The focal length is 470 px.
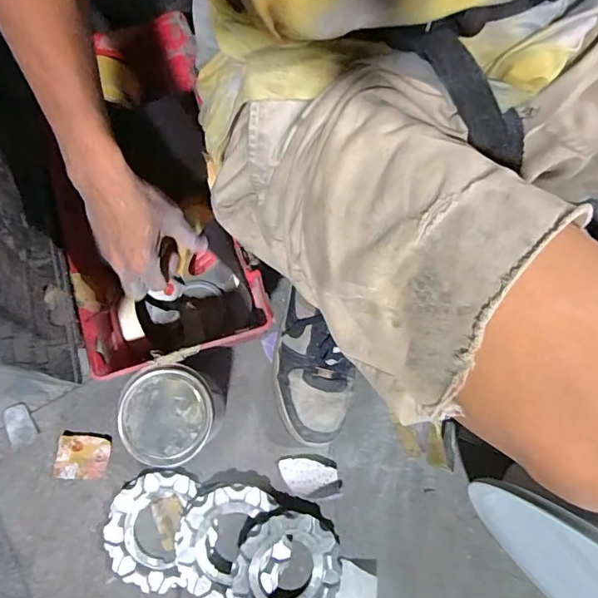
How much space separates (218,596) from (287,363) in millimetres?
282

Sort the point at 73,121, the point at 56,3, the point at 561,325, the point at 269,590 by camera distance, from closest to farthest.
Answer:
1. the point at 561,325
2. the point at 56,3
3. the point at 73,121
4. the point at 269,590

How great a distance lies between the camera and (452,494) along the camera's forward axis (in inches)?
24.02

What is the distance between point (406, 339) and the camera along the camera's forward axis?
10.28 inches

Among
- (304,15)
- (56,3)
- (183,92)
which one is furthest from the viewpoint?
(183,92)

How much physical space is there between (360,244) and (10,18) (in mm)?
303

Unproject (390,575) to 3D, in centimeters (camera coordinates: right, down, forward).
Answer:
(11.3, 34.3, 59.1)

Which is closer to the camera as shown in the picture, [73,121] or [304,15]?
[304,15]

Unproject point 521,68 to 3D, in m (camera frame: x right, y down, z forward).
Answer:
(0.153, -0.159, 0.331)

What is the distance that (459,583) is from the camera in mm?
601

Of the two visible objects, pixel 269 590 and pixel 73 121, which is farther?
pixel 269 590

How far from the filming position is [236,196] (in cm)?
37.6

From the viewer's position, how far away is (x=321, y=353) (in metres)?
0.573

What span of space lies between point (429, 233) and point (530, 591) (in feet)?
1.830

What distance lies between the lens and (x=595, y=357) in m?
0.214

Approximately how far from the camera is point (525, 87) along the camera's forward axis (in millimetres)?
321

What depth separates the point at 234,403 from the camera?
626mm

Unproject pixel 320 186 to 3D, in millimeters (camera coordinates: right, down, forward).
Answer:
(13, -71, 298)

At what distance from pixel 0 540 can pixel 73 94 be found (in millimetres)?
540

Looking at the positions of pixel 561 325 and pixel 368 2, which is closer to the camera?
pixel 561 325

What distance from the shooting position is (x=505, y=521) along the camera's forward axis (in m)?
0.578

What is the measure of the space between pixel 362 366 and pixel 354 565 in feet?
1.274

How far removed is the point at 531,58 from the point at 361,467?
1.576ft
